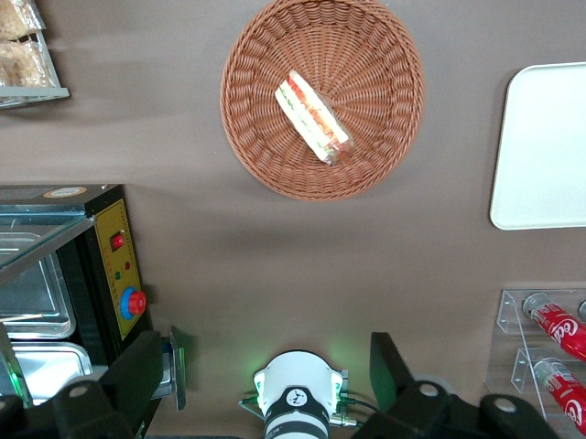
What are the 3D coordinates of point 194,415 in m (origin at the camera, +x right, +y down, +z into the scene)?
(-0.236, 0.449, 0.827)

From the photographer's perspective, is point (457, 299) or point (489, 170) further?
point (457, 299)

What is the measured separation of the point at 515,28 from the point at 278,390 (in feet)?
2.308

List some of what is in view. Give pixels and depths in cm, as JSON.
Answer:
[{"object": "sandwich", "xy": [311, 113], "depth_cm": 48.6}, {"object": "cream tray", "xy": [540, 146], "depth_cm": 57.4}, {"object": "round reddish-brown basket", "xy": [265, 155], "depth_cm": 57.5}]

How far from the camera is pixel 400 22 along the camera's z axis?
1.537 ft

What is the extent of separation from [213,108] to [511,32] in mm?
462

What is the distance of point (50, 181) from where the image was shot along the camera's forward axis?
2.060 feet

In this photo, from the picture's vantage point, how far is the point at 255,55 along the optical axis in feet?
1.701

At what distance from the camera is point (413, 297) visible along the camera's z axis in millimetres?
689

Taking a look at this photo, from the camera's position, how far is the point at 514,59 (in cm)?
53.1

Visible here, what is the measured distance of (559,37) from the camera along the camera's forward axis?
20.41 inches

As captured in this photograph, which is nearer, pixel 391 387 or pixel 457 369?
pixel 391 387

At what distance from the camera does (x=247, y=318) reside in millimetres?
721

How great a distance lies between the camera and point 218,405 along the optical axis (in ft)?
2.667

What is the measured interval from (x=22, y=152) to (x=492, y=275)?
2.863 ft

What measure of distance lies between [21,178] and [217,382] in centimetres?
55.9

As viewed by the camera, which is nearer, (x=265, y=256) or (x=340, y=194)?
(x=340, y=194)

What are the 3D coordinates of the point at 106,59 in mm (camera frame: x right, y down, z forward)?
(-295, -257, 551)
